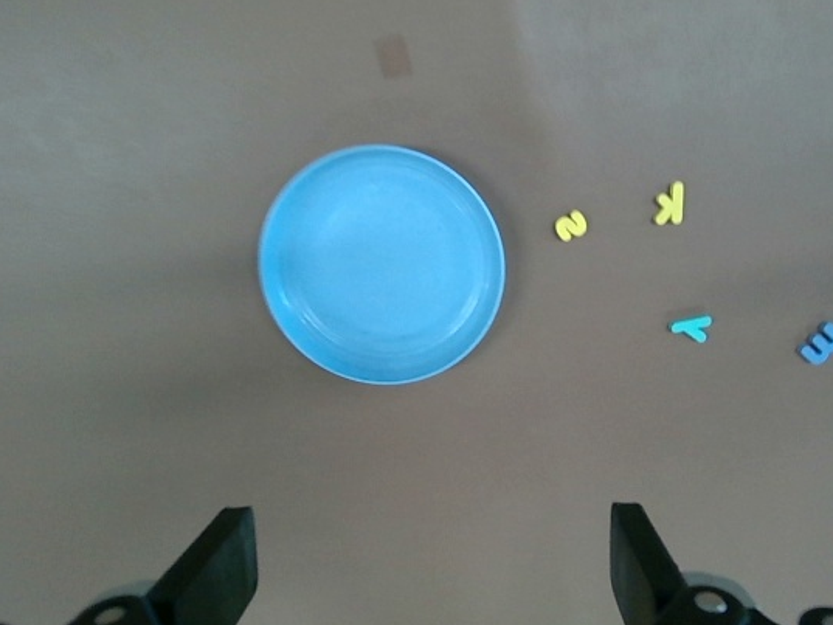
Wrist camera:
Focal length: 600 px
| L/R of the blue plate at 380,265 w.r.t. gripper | left |
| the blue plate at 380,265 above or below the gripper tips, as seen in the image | above |
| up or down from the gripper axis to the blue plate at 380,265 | up |
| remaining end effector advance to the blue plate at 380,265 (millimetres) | 345 |
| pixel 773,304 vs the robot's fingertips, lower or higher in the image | higher |
